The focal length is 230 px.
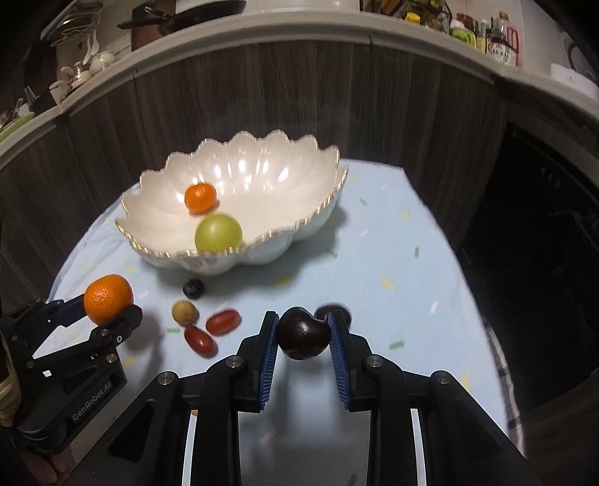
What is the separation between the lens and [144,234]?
0.734ft

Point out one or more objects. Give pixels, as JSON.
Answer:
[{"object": "dark cherry", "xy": [331, 308]}]

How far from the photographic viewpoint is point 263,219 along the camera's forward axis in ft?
0.923

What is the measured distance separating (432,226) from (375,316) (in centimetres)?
14.9

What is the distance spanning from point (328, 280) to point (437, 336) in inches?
4.48

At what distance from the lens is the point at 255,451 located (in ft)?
0.368

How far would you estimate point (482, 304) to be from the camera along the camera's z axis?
1.813ft

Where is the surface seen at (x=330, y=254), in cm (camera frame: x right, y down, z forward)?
(2.8, -0.3, 24.0)

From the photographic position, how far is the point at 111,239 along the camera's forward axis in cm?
26.3

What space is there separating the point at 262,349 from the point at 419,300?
0.164 metres

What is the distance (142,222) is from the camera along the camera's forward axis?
9.18 inches

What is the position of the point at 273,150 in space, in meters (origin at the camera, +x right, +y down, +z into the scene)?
(-0.047, -0.170, 0.338)

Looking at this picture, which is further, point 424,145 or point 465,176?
point 465,176

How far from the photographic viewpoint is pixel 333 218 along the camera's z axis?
11.11 inches

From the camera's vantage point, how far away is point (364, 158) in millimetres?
539

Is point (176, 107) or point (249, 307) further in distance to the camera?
point (176, 107)

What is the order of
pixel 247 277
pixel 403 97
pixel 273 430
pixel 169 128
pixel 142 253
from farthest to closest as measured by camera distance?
pixel 169 128
pixel 403 97
pixel 247 277
pixel 142 253
pixel 273 430

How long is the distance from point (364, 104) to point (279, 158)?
28.6 cm
